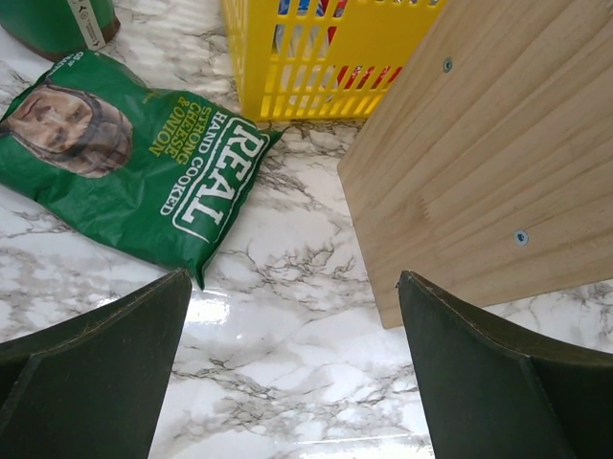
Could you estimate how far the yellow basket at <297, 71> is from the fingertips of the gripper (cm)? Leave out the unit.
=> 27.2
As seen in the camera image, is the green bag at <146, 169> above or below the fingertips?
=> above
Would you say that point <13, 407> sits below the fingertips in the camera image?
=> yes
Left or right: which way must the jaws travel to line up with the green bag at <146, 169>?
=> left
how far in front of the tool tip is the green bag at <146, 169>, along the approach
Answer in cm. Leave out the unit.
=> 19.7
